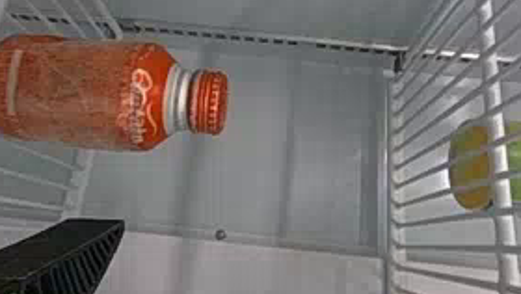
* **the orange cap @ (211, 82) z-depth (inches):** 9
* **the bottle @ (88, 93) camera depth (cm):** 21
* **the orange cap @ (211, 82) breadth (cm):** 2
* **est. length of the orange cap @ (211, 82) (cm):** 4
